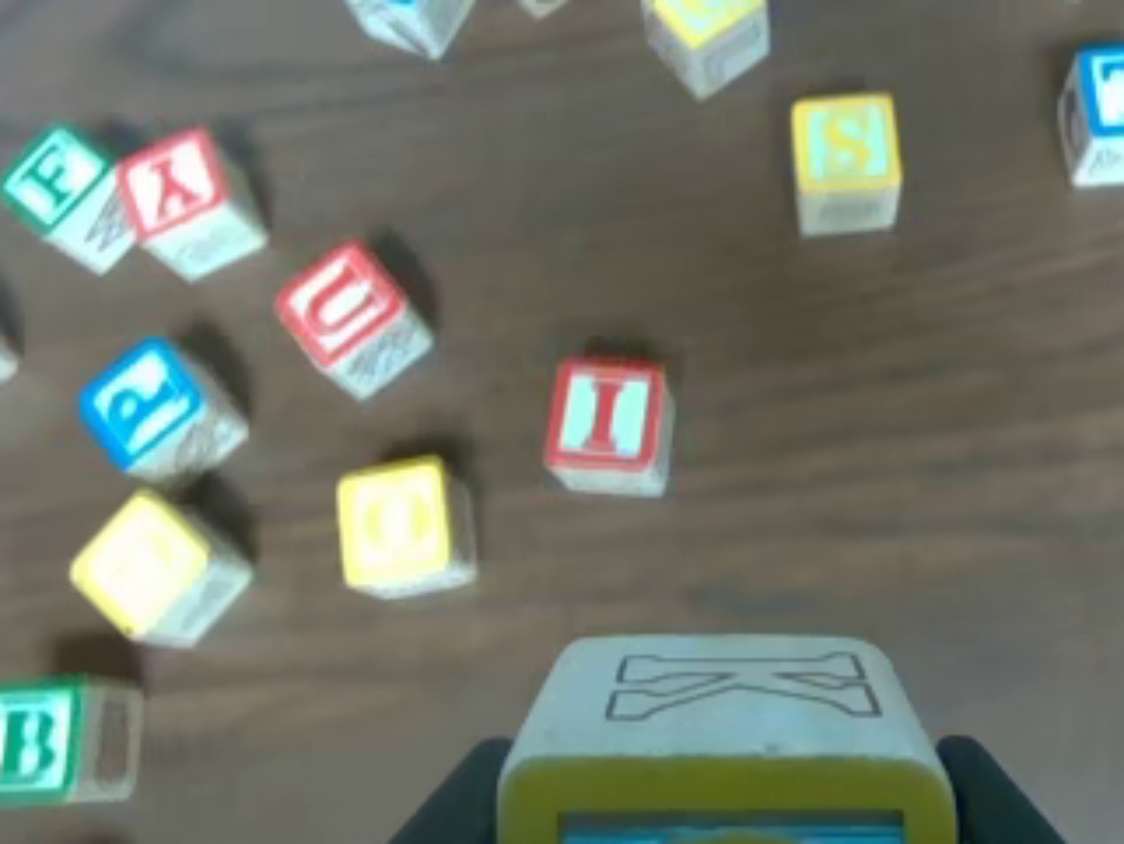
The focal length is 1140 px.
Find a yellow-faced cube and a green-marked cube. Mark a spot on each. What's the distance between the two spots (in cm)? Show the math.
Yellow-faced cube: at (162, 576), depth ≈ 31.4 cm
Green-marked cube: at (61, 723), depth ≈ 30.4 cm
Difference in the image plane ≈ 4.5 cm
Depth difference = 31.4 - 30.4 = 1.0 cm
Distance = sqrt(difference in the image plane^2 + depth difference^2) = sqrt(4.5^2 + 1.0^2) = 4.6 cm
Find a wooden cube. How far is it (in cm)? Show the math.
Pixel: (723, 803)
Opposite edges: (498, 836), (953, 832)
Apparent size = sqrt((953 - 498)^2 + (836 - 832)^2) = 455 px
Real size ≈ 3.0 cm
Distance = focal length * real size / apparent size = 1140 * 3.0 / 455 = 7.5 cm
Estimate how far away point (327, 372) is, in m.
0.333
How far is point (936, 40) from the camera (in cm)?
37.5
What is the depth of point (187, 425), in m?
0.328
